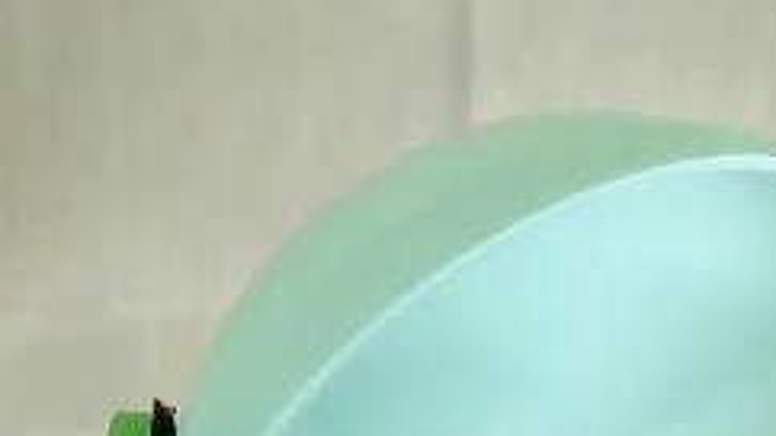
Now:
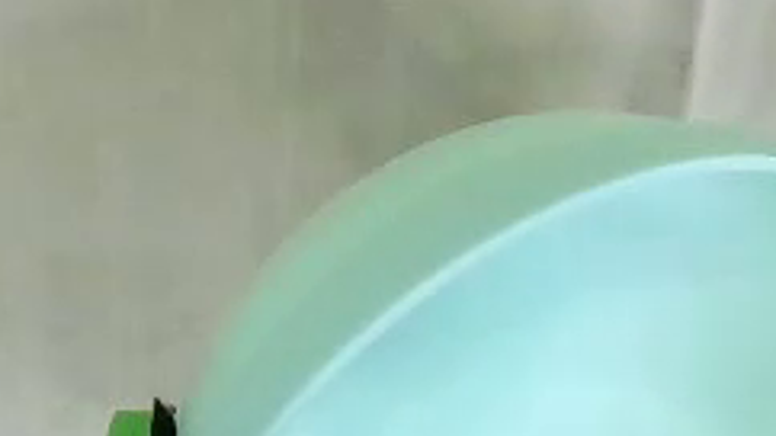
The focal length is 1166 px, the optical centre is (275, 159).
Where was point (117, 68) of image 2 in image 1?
out of view
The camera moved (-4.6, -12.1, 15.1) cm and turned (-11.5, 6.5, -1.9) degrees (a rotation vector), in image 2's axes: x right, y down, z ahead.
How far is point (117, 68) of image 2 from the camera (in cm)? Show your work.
Match in image 1: out of view, so can't triangulate
Estimated depth ~ 18.6 cm
